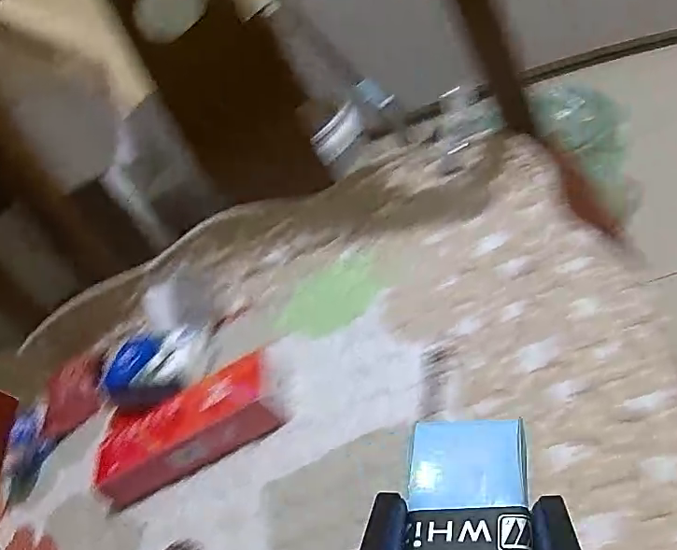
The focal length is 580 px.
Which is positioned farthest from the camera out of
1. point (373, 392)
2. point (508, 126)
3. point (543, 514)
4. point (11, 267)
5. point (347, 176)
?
point (11, 267)

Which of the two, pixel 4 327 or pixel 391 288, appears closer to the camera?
pixel 391 288

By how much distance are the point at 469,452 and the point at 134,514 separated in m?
0.278

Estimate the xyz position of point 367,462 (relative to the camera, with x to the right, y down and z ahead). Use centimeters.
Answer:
(1.2, 8.5, 25.3)

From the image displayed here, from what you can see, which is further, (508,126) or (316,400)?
(508,126)

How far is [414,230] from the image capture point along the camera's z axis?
0.392 meters

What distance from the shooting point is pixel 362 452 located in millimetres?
260

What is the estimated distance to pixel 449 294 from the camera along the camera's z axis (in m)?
0.313

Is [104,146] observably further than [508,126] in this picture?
Yes

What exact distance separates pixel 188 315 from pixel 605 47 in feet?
4.994

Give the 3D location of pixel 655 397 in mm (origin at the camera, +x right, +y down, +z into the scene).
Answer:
(121, 45, 193)

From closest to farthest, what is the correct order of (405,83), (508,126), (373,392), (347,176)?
1. (373,392)
2. (508,126)
3. (347,176)
4. (405,83)

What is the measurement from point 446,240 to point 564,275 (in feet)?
0.326

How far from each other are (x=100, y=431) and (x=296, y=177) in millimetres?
242

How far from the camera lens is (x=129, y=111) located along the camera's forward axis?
0.497 metres

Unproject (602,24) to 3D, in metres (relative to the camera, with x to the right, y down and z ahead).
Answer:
(0.705, -0.748, 1.412)

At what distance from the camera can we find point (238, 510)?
10.75 inches

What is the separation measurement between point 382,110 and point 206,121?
0.672 meters

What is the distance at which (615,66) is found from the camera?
4.682 feet

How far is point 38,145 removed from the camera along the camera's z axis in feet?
1.411

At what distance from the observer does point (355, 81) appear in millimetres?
1035

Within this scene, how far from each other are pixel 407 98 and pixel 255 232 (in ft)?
4.271

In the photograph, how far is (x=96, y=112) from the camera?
0.466 metres
